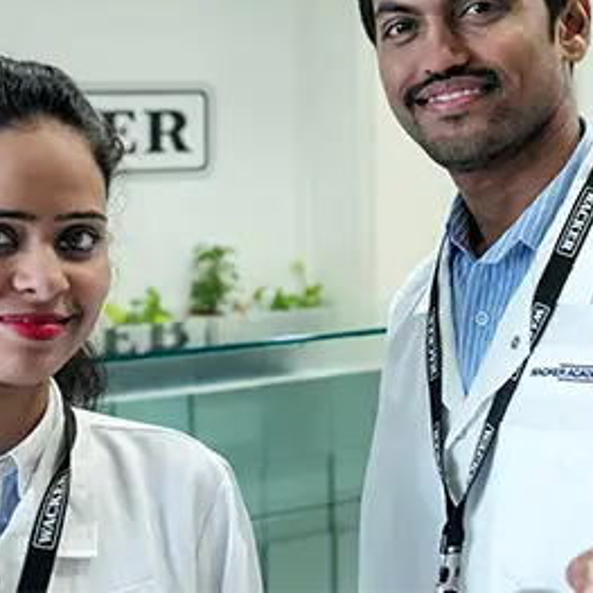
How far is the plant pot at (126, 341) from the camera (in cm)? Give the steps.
Opposite edges: (105, 341), (152, 339)
Real size ≈ 9.3 cm
Size in pixels = √((152 - 105)² + (341 - 339)²) = 47 px
Focal length ≈ 1460 px
Distance from the camera = focal length × real size / size in pixels = 1460 × 9.3 / 47 = 288.9 cm
